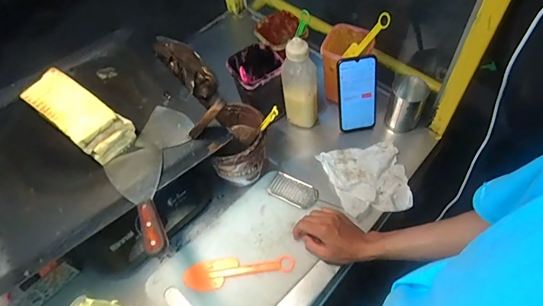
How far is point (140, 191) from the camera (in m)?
0.550
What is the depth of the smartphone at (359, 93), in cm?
75.8
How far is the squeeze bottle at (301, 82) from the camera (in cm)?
74.5
